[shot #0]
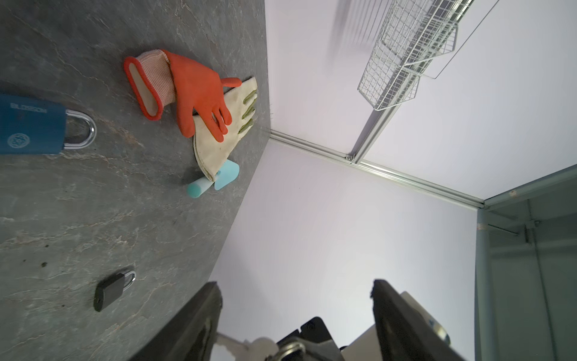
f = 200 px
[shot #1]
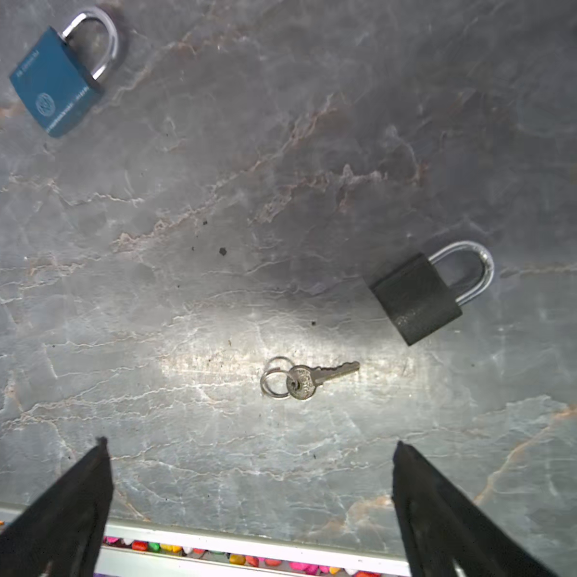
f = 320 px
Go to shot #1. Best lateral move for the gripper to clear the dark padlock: left.
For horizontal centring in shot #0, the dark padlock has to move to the right.
